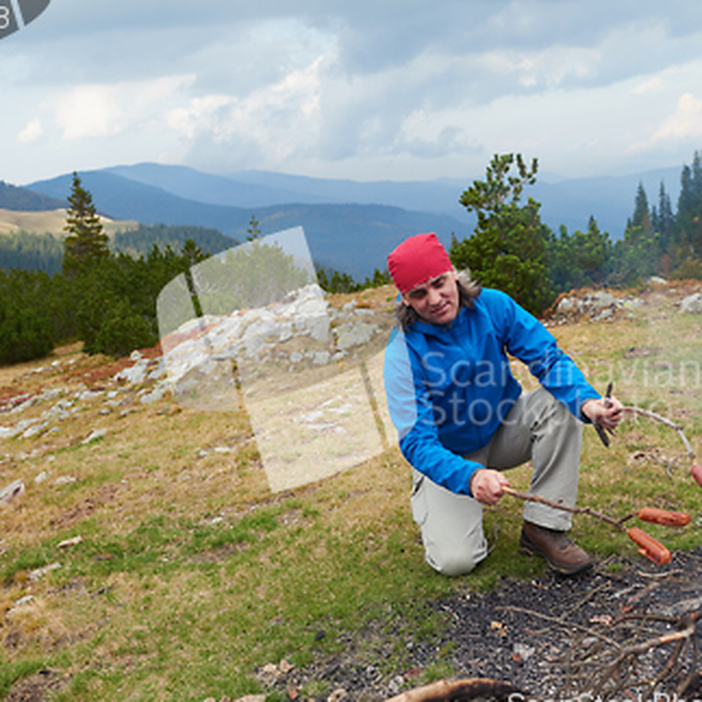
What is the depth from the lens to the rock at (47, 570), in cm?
514.1
